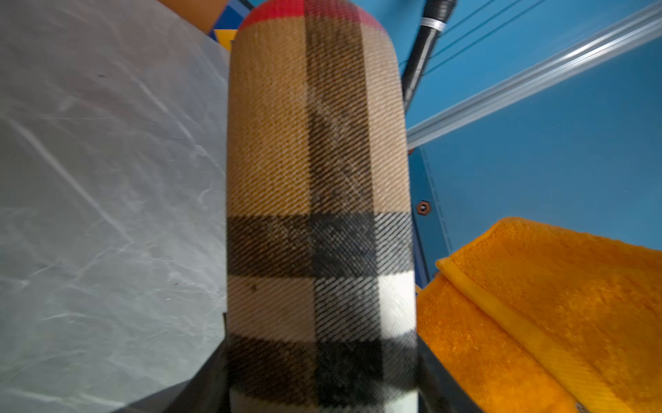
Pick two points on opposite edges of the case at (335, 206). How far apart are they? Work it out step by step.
Real span ≈ 5.7 cm
Edge pixels: (227, 206), (410, 206)
Span in pixels = 410 - 227 = 183 px
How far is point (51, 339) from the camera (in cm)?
17.8
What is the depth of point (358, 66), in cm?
7.1
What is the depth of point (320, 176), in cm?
6.5
